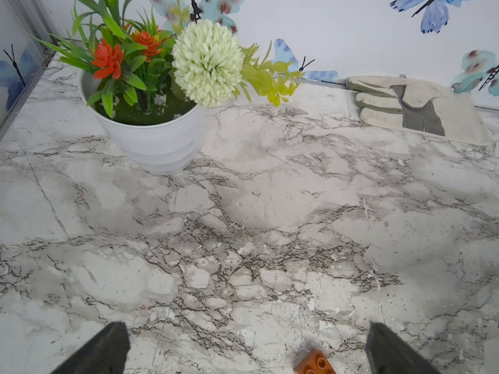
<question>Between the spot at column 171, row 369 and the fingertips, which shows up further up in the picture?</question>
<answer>The fingertips</answer>
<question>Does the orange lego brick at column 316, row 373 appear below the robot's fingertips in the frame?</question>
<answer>Yes</answer>
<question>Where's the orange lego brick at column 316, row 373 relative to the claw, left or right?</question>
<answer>Right</answer>
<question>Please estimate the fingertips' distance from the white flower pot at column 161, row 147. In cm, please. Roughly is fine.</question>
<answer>21 cm</answer>
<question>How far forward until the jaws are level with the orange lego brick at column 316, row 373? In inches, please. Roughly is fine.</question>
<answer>3 in</answer>
